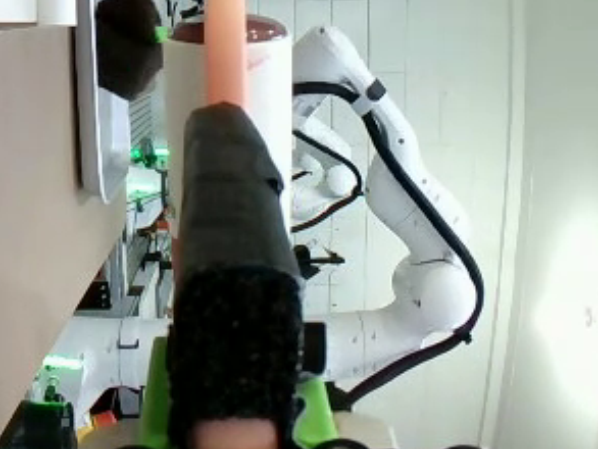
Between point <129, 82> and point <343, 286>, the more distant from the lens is point <343, 286>.
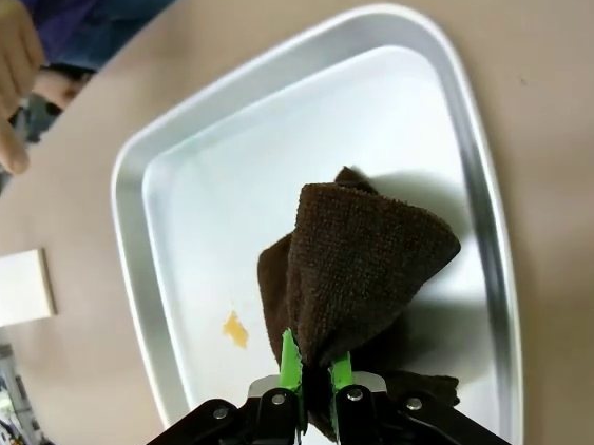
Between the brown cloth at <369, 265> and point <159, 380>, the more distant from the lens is point <159, 380>.
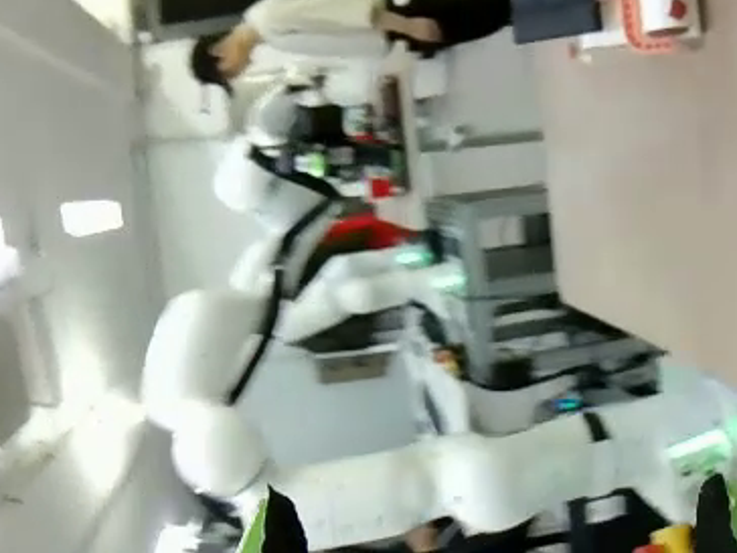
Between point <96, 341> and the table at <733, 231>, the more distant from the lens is point <96, 341>.
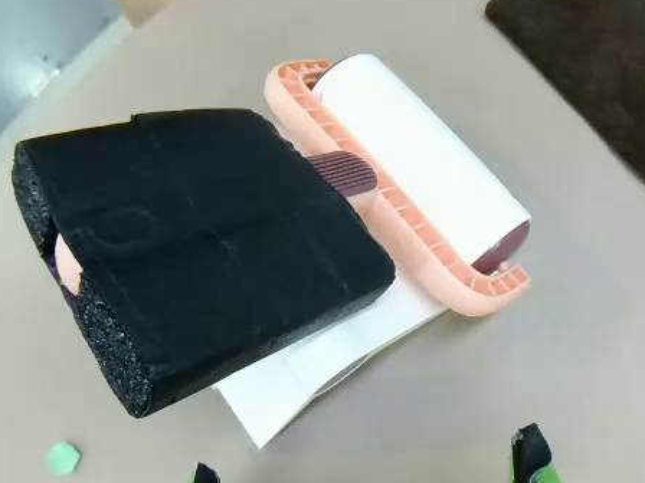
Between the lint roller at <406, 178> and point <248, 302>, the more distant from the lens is the lint roller at <406, 178>.
